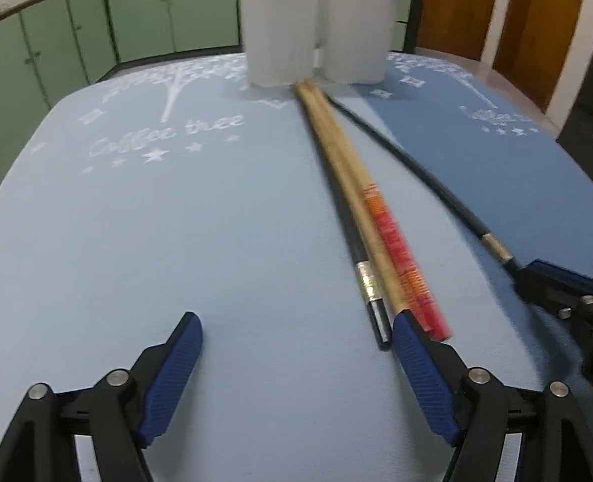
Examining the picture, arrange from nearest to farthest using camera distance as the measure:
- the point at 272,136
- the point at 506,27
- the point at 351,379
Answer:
the point at 351,379 < the point at 272,136 < the point at 506,27

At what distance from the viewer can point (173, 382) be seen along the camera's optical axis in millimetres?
83

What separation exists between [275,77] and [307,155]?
0.378ft

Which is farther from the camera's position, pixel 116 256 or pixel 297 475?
pixel 116 256

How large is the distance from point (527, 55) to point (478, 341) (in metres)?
2.844

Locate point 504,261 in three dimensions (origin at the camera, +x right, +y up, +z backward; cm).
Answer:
(11.5, -1.2, -14.0)

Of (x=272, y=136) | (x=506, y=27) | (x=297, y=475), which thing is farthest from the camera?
(x=506, y=27)

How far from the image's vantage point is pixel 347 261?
0.143m

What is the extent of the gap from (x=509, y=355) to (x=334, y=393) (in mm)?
86

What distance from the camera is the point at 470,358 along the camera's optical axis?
11.2cm

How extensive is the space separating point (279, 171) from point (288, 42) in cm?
13.8

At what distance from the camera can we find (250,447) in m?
0.092

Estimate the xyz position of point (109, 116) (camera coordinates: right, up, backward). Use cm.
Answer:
(-17.7, 11.7, -23.3)

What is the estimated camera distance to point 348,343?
0.119 meters

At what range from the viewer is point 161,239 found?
148 millimetres

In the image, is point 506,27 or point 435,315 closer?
point 435,315

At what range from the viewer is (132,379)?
6.9 centimetres

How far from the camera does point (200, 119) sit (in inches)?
8.68

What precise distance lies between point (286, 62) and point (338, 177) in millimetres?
144

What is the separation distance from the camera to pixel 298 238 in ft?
0.494

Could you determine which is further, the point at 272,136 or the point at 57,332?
the point at 272,136

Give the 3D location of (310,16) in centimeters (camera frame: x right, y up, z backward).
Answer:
(1.2, 19.0, -20.9)

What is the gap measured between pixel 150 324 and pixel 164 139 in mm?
143
